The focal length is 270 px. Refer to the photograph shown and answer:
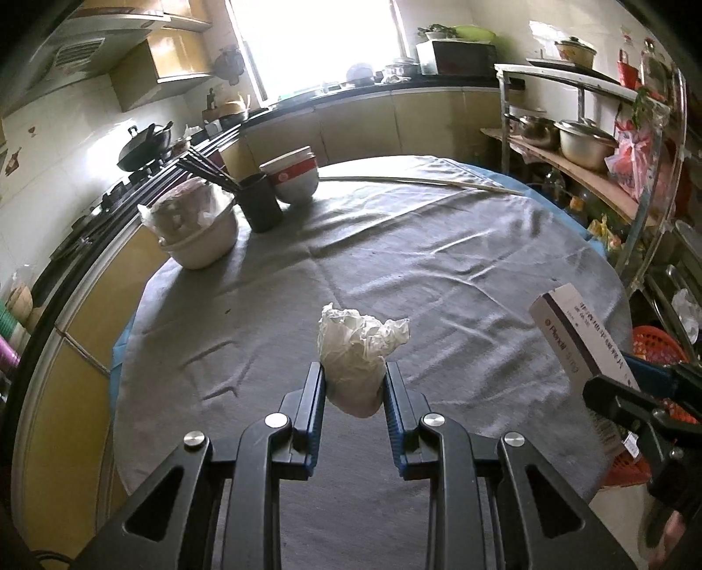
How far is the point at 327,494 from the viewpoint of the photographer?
7.22 inches

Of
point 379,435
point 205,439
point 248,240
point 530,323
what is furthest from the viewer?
point 248,240

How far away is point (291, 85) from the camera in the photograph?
4.930 feet

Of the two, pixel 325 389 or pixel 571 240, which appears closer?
pixel 325 389

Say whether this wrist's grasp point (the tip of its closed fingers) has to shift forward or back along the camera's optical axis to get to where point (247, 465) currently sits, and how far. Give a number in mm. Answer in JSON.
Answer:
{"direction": "back", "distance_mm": 72}

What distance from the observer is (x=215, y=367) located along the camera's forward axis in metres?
0.301

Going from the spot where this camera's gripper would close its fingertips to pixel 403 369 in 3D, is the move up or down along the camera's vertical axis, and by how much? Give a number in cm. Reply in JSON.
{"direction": "down", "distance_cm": 3.2}

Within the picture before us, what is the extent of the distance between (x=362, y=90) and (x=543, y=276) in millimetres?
1415

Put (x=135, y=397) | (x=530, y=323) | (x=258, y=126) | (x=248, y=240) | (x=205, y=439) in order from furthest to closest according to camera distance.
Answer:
(x=258, y=126)
(x=248, y=240)
(x=135, y=397)
(x=530, y=323)
(x=205, y=439)

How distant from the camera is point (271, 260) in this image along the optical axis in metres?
0.425

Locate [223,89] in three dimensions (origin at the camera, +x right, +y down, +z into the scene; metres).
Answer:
(-0.930, -1.545, 1.343)

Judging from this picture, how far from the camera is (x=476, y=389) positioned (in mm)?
218

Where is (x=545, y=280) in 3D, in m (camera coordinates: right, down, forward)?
(0.247, -0.026, 0.276)

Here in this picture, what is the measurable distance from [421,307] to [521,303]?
121mm

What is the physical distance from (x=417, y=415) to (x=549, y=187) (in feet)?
3.750

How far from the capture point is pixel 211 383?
0.285 meters

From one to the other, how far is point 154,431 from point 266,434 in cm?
31.4

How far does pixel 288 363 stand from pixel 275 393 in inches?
1.48

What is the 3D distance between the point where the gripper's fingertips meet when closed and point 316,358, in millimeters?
157

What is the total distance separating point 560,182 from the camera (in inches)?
28.89

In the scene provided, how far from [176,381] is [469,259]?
42.6cm

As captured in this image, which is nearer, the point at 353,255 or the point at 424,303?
the point at 424,303

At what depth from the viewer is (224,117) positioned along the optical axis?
4.382ft

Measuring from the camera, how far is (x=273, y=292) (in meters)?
0.370

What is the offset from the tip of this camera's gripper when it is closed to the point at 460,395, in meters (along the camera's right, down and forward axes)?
(0.099, 0.051, 0.088)

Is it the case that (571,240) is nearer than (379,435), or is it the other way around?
(379,435)

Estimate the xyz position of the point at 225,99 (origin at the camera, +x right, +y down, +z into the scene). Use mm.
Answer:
(-900, -1446, 1377)
